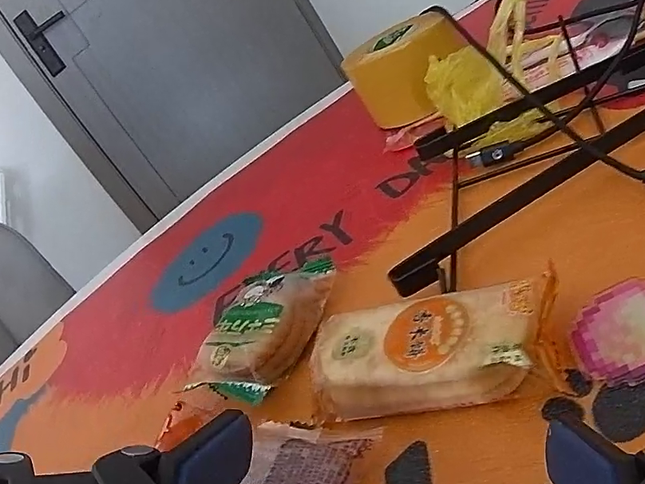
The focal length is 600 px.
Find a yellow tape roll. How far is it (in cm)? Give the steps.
Pixel: (385, 69)
Edge pixels: (361, 99), (462, 39)
Size in pixels = sqrt((462 - 361)^2 + (99 - 39)^2) = 117 px
Real size: about 7.7 cm
Distance from the camera = focal length * real size / size in pixels = 600 * 7.7 / 117 = 39.5 cm
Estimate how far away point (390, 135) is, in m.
0.39
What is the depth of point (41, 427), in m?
0.34
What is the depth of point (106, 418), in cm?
30.7
